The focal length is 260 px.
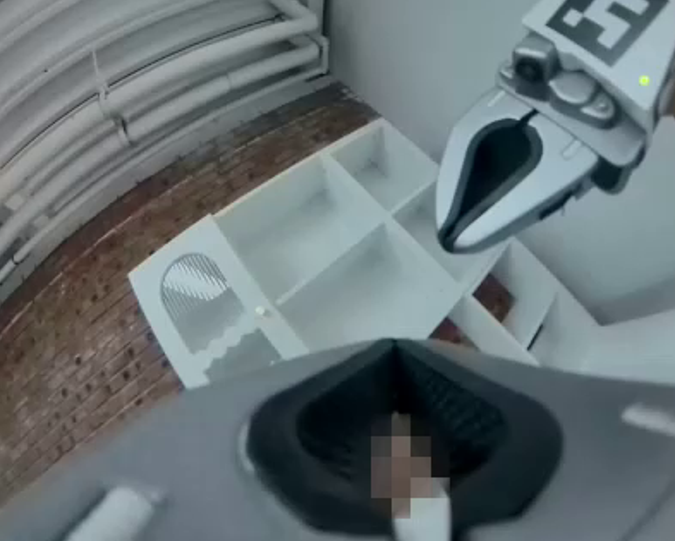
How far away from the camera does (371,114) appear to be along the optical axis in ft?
4.180

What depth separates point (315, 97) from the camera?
1357 mm

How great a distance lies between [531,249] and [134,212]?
180.3 cm

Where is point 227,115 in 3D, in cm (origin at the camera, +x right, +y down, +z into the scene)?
(-57.4, -73.7, 111.1)

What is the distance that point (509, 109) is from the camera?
121 mm

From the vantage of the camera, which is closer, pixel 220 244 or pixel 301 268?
pixel 220 244

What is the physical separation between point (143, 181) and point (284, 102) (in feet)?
2.904

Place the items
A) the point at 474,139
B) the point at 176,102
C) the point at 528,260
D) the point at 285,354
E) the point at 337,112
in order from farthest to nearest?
1. the point at 337,112
2. the point at 176,102
3. the point at 528,260
4. the point at 285,354
5. the point at 474,139

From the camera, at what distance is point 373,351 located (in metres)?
0.104

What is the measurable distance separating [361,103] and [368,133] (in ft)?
2.061

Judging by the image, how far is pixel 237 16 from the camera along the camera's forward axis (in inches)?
36.29

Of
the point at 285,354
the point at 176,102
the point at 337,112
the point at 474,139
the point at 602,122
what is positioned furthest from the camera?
the point at 337,112

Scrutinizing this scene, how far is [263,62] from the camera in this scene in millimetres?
968

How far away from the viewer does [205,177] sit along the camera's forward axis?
1.133 meters

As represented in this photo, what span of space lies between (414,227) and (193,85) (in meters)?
1.158

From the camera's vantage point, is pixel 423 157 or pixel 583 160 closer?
pixel 583 160

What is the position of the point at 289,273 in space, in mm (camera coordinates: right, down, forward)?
(-174, 14, 952)

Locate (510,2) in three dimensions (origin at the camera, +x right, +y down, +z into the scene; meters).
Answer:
(0.510, -0.796, 0.407)

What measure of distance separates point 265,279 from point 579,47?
3.174 ft

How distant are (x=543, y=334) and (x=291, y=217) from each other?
1.093 metres

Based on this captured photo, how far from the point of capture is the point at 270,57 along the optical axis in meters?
1.000

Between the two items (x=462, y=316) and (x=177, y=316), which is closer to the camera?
(x=177, y=316)

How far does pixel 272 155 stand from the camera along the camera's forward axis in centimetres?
119.4
